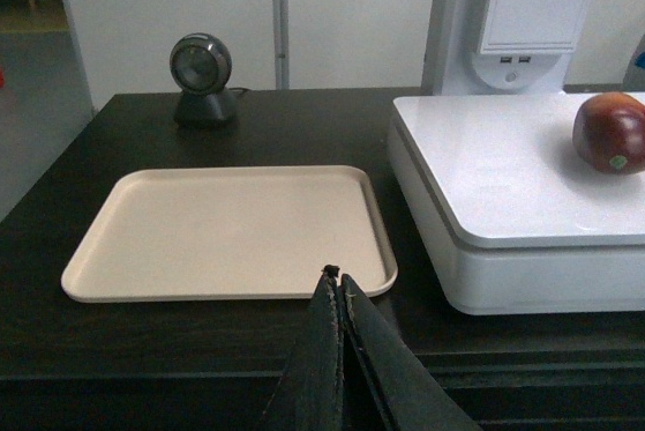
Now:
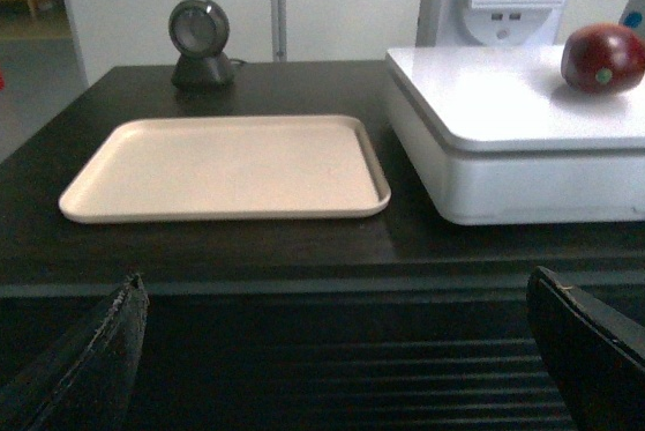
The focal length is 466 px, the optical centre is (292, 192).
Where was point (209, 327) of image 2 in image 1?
[215, 413]
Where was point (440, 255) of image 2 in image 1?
[447, 347]
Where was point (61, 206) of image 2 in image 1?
[64, 283]
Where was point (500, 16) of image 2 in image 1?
[509, 59]
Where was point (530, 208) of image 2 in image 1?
[539, 300]
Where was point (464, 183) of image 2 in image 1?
[473, 276]
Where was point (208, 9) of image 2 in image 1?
[209, 47]
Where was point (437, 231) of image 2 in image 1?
[445, 316]
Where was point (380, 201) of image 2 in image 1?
[387, 280]
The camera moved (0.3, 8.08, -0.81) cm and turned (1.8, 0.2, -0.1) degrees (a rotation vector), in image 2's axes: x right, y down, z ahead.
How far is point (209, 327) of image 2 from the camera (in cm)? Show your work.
Match in image 1: (215, 413)
Lens distortion: small
Corrected for the turn = (215, 413) rotated by (-1.8, -0.2, 0.1) degrees = (212, 431)
Disparity in y = 431 - 327 = 104 px
Pixels from centre = 431 - 192 = 239 px
Depth = (focal length × move down - pixels from centre × move ahead) / disparity = (466 × 8.08 - 239 × (-0.81)) / 104 = (3765.28 - (-193.59)) / 104 = 3958.87 / 104 = 38.1 cm
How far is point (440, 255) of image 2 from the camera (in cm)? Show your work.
Match in image 1: (447, 347)
Lens distortion: small
Corrected for the turn = (447, 347) rotated by (-1.8, -0.2, 0.1) degrees = (447, 364)
Disparity in y = 364 - 255 = 109 px
Pixels from centre = 364 - 192 = 172 px
Depth = (focal length × move down - pixels from centre × move ahead) / disparity = (466 × 8.08 - 172 × (-0.81)) / 109 = (3765.28 - (-139.32)) / 109 = 3904.6 / 109 = 35.8 cm
